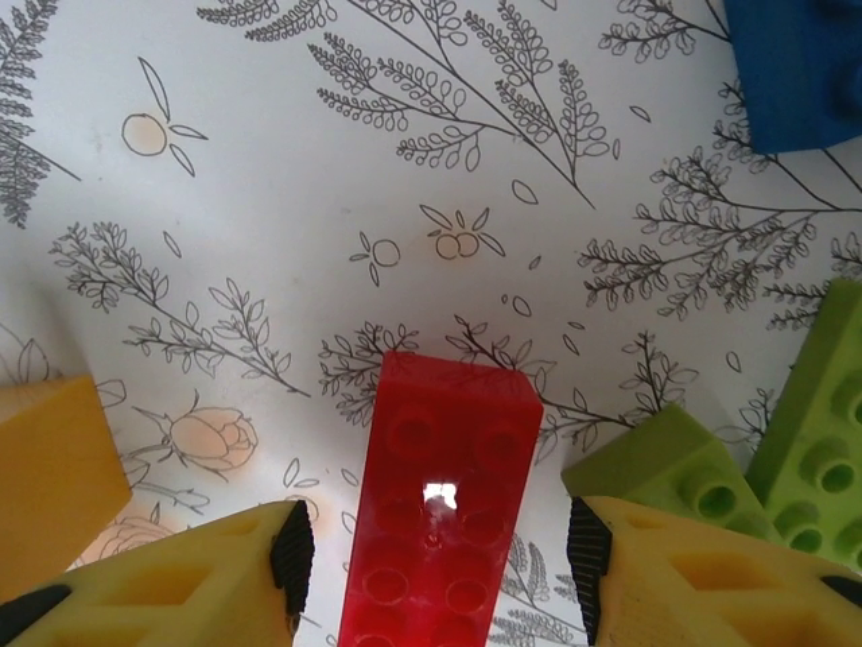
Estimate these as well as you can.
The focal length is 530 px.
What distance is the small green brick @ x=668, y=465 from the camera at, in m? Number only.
0.104
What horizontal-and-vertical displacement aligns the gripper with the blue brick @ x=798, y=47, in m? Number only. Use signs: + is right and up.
[0.059, 0.077]
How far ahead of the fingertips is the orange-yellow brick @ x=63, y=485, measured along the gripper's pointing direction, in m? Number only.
0.011
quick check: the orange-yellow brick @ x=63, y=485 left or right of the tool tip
left
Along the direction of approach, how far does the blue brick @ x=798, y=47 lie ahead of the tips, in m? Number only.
0.028
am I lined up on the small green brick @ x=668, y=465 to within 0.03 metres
No
